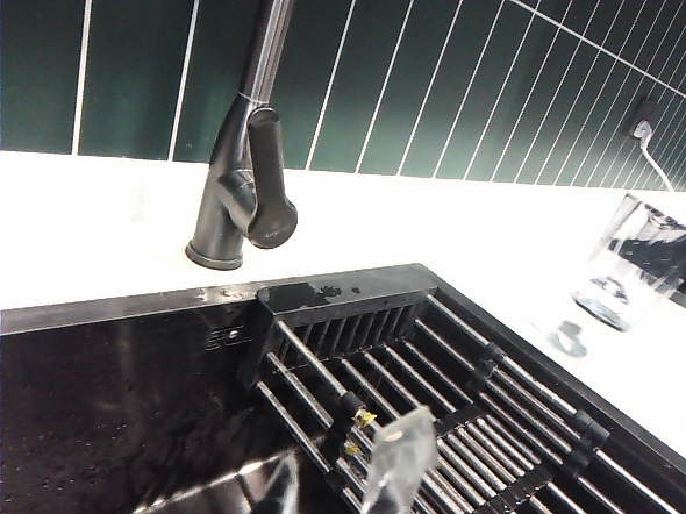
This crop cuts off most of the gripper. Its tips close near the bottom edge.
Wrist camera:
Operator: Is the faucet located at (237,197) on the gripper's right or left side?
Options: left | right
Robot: left
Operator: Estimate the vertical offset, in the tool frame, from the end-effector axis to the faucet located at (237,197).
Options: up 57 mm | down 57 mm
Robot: down 57 mm
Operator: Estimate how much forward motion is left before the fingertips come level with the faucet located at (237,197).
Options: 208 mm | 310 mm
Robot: 310 mm
